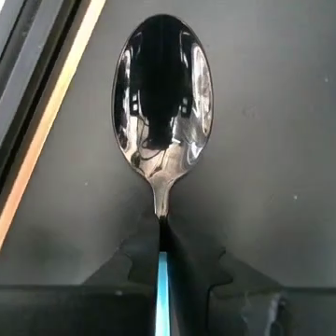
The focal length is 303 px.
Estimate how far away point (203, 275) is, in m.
0.063
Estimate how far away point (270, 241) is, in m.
0.102
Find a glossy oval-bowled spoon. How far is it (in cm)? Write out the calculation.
Pixel: (164, 93)
Endpoints: (113, 116), (212, 116)
Size in the image = 212 - 113 = 99 px
Actual size ~ 3.3 cm
Distance from the camera = focal length * actual size / size in the image = 303 * 3.3 / 99 = 10.1 cm
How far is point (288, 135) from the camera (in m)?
0.102
